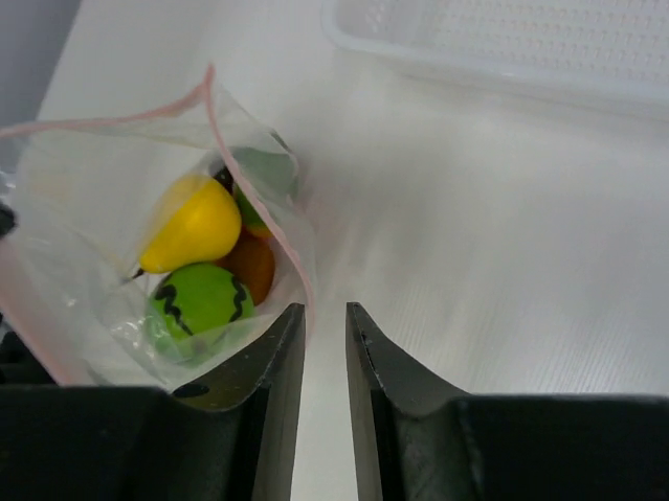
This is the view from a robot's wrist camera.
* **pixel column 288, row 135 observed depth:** 46.1 cm
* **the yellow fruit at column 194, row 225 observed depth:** 30.3 cm
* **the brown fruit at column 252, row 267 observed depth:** 38.7 cm
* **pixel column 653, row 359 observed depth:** 31.2 cm
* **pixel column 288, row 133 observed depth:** 46.2 cm
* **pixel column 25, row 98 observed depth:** 65.0 cm
